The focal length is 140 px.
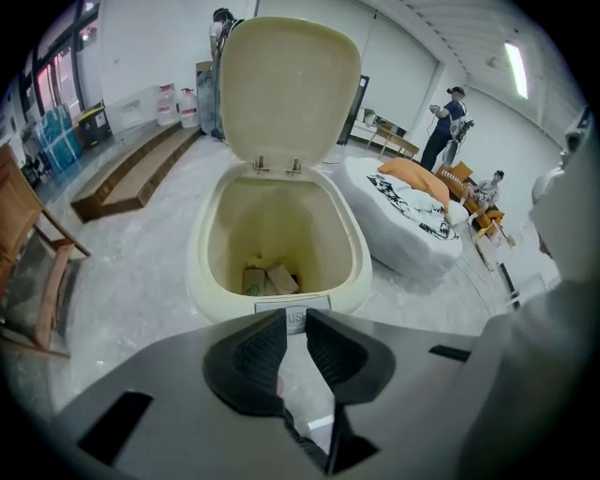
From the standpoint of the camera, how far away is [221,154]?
1047 mm

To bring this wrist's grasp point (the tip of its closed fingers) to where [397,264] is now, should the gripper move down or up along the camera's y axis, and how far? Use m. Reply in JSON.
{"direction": "down", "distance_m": 0.056}

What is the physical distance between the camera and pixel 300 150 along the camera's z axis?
0.711 feet

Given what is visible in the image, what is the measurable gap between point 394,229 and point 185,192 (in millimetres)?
1124

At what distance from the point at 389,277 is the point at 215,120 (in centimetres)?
205.5

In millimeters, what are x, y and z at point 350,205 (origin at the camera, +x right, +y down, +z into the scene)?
(234, -162, 616)

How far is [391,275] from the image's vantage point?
63.8cm

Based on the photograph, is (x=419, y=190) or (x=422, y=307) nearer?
(x=422, y=307)

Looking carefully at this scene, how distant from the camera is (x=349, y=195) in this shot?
61.6 centimetres

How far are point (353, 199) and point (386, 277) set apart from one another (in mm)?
417

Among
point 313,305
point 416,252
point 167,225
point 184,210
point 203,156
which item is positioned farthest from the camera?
point 203,156

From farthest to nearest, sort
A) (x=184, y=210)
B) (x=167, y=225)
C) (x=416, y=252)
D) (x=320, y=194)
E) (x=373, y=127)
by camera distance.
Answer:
(x=373, y=127), (x=184, y=210), (x=167, y=225), (x=416, y=252), (x=320, y=194)

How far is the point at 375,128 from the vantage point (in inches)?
83.07

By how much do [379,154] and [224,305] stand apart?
3041 mm

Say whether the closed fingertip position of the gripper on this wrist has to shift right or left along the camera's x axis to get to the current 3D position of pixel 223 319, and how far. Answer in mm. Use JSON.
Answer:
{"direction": "left", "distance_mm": 74}

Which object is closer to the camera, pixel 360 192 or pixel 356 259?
pixel 356 259

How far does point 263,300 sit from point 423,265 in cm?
69.9

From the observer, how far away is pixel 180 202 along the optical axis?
0.649m

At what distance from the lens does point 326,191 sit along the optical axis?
9.22 inches

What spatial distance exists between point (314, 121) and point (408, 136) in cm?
407.6

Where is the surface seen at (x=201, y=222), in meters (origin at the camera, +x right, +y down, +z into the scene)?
(-0.110, -0.021, 0.141)

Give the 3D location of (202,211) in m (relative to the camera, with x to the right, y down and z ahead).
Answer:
(-0.117, -0.036, 0.152)

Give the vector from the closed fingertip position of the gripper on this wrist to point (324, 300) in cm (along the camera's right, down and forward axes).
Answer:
(1.7, 0.4, 2.0)

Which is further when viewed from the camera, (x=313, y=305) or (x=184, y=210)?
(x=184, y=210)

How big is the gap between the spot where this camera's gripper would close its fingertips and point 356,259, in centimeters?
8.6

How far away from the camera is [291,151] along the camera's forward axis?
216 millimetres

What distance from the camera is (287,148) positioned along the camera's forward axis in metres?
0.212
